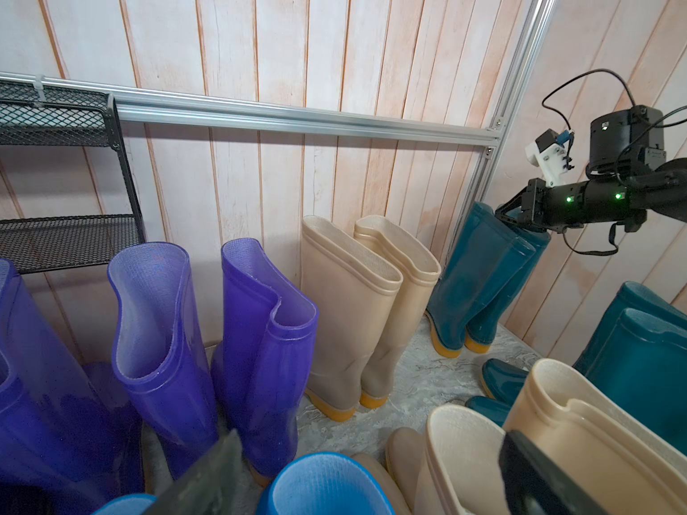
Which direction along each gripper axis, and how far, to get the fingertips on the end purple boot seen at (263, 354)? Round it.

4 inches left, 3 inches down and 6 inches forward

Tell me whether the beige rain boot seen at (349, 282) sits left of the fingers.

Yes

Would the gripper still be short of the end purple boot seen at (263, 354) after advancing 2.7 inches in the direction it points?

Yes

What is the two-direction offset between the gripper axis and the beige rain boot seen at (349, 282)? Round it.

1 inch left, 3 inches down

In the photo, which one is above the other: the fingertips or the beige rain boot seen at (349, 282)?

The beige rain boot seen at (349, 282)

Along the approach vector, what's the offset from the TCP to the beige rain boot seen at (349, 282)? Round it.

10 inches

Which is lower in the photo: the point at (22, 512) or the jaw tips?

The point at (22, 512)

